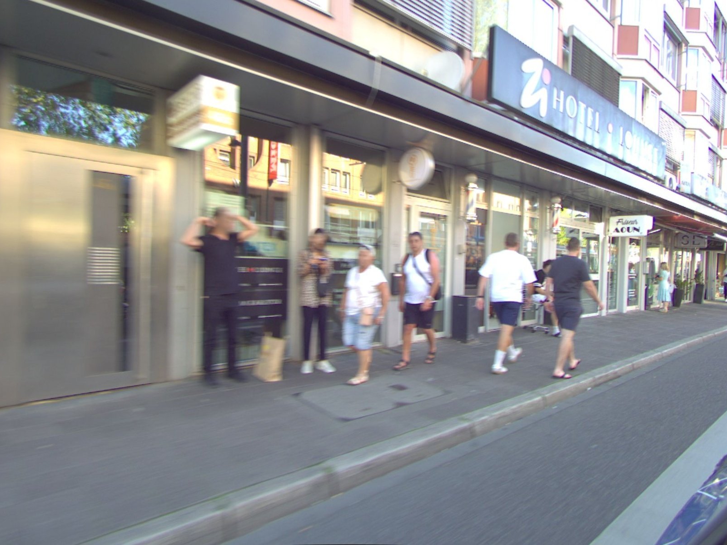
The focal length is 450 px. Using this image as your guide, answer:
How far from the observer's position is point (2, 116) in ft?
12.1

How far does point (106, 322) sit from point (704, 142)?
21348mm

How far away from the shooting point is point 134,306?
4404mm

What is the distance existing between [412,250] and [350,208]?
1.12 metres

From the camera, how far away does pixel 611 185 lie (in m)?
10.2

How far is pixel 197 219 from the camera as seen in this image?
4419 millimetres

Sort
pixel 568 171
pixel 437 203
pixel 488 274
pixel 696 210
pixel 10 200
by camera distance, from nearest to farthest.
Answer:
pixel 10 200 < pixel 488 274 < pixel 437 203 < pixel 568 171 < pixel 696 210

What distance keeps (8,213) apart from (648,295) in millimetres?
16804

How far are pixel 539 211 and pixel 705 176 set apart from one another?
1238 cm

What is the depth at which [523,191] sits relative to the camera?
9664mm

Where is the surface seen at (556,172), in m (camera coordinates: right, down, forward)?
(3.65, -1.82, 8.65)

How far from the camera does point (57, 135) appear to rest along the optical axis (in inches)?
161

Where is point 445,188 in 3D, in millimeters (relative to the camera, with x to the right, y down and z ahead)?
(1452, -1425, 8002)

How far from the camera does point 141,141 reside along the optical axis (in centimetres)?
446

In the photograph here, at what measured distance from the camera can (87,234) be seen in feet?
13.5

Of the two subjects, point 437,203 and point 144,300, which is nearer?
point 144,300

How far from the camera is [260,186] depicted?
7381mm

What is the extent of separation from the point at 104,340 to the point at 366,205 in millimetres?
3962

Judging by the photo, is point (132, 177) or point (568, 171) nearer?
point (132, 177)

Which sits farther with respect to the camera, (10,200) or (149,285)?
(149,285)

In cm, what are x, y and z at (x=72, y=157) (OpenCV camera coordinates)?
(-265, -101, 403)

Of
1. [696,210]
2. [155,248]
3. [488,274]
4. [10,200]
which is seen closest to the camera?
[10,200]

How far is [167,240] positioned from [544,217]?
8.31 meters
